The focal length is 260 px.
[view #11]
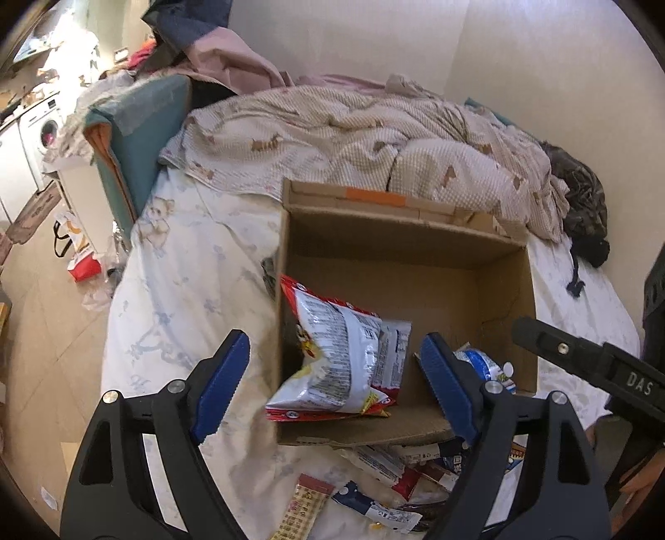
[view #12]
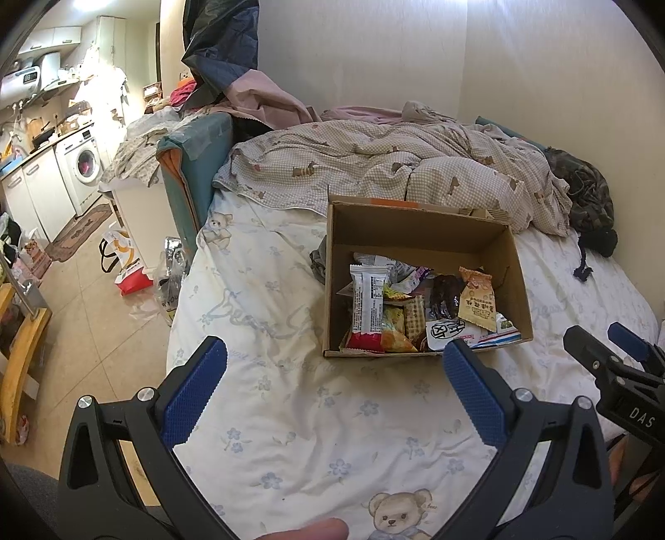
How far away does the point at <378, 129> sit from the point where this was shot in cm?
73 centimeters.
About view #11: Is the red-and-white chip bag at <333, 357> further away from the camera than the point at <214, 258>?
No.
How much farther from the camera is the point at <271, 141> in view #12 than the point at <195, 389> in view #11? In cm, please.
69 centimeters.
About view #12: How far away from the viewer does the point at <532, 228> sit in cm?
60 centimeters.
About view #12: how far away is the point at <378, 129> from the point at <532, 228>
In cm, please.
58 centimeters.
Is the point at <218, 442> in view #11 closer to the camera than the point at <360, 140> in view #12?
Yes.
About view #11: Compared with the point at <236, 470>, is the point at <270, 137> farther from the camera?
Yes.
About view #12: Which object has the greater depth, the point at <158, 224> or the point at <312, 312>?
The point at <158, 224>.
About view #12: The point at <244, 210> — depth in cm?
58 centimeters.
